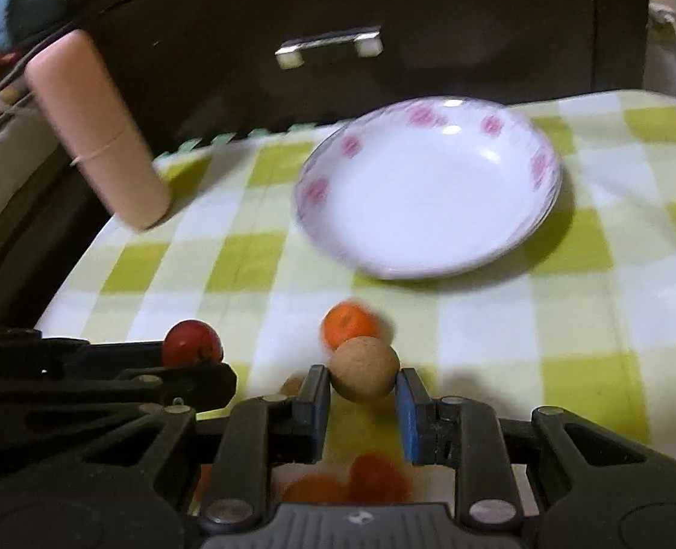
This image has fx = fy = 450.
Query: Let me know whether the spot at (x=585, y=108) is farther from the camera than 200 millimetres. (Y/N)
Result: Y
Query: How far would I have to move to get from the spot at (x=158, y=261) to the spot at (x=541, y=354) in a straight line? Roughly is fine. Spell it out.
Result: two hundred ninety-seven millimetres
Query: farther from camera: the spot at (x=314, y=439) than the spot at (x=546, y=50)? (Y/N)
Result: N
